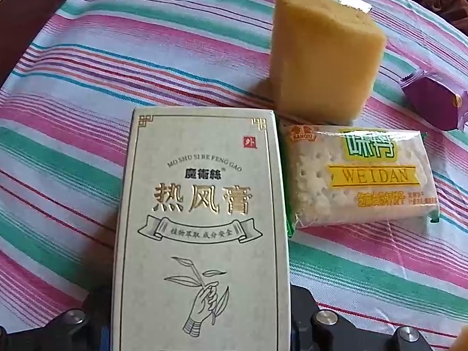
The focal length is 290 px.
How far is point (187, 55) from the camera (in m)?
0.18
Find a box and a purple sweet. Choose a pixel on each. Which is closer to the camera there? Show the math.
Box: pixel (201, 264), depth ≈ 8.3 cm
Purple sweet: pixel (440, 102), depth ≈ 14.1 cm
Comparison: 8.3 < 14.1
Closer: box
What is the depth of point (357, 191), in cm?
12.3
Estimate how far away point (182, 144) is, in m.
0.10
